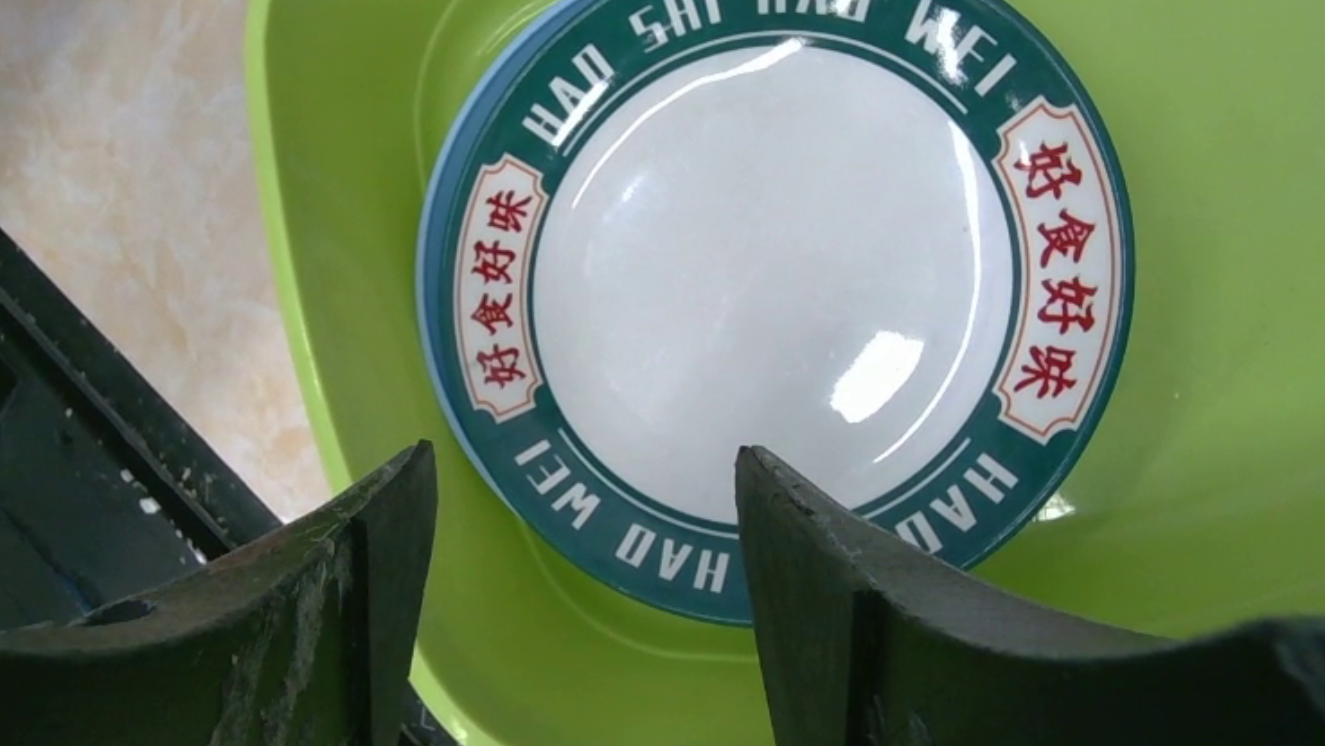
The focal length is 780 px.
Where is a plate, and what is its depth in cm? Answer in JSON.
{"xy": [777, 220], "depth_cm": 24.0}
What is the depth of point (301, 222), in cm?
22.9
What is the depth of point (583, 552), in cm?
24.2
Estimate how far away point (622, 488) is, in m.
0.249
